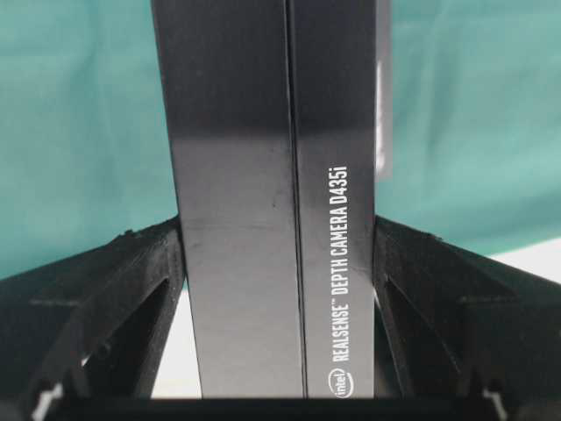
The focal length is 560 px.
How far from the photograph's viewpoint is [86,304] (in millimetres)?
97

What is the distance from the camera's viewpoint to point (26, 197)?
42.7cm

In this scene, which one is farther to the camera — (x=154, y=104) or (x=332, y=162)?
(x=154, y=104)

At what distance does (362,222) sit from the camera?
0.501ft

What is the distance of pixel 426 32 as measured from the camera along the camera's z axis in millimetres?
424

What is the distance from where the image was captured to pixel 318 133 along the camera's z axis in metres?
0.145

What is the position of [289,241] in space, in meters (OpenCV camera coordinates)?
(0.005, 0.010, 0.155)

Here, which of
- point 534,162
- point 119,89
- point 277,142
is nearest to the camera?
point 277,142

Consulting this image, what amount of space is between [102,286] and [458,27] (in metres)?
0.397

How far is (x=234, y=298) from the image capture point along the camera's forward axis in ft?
0.525

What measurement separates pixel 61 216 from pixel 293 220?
1.097 feet

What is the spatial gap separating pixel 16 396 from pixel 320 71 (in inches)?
3.83

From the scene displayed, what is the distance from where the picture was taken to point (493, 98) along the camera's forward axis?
467mm

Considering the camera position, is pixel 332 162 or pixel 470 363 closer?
pixel 470 363

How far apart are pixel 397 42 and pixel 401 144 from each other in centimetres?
8.8

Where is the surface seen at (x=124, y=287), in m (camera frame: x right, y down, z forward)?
(-0.030, 0.016, 0.114)

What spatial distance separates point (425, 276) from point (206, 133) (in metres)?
0.067

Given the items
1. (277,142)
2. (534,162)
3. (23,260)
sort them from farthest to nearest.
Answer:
(534,162)
(23,260)
(277,142)

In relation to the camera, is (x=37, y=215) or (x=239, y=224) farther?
(x=37, y=215)

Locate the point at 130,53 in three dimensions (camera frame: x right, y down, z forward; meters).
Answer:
(-0.098, -0.106, 0.387)

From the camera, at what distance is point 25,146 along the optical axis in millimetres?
407

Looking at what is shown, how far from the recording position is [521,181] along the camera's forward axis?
20.44 inches

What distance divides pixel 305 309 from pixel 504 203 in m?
0.423
